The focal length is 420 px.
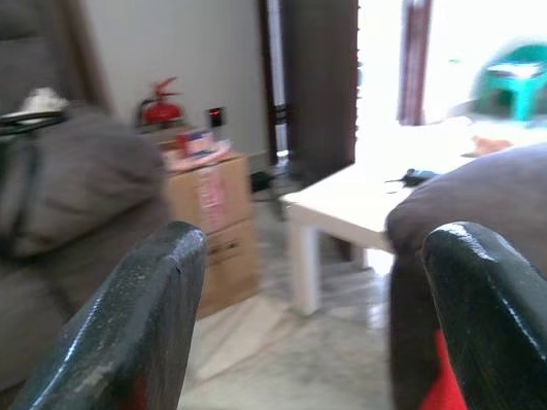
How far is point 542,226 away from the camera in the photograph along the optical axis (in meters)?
0.419

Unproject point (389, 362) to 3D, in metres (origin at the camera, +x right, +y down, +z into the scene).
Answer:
(0.169, 0.229, 0.595)

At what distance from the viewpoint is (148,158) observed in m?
0.788

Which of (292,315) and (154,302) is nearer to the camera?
(154,302)

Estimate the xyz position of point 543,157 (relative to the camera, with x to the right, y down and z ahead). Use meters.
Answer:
(0.352, -0.062, 0.532)

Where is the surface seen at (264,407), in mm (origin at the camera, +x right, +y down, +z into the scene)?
(-20, 434, 877)

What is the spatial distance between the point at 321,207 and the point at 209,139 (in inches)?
13.22

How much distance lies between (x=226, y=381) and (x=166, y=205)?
1.417 ft

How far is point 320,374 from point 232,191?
1.615 feet

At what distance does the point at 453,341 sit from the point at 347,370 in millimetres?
938

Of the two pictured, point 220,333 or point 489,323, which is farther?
point 220,333

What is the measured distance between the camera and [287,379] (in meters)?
0.935

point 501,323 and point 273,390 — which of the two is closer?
point 501,323

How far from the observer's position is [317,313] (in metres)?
1.122

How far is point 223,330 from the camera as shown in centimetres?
109.7

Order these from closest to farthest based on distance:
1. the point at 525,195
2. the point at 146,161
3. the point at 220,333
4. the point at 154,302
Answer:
the point at 154,302 → the point at 525,195 → the point at 146,161 → the point at 220,333

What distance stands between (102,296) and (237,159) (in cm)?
100.2

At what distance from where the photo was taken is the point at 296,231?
3.292 ft

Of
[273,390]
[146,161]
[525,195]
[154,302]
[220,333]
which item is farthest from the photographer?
[220,333]

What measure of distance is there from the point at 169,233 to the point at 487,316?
64 millimetres

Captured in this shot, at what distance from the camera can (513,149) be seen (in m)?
0.572

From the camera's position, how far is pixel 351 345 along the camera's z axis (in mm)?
1009

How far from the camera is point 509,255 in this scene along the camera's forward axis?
0.253 feet
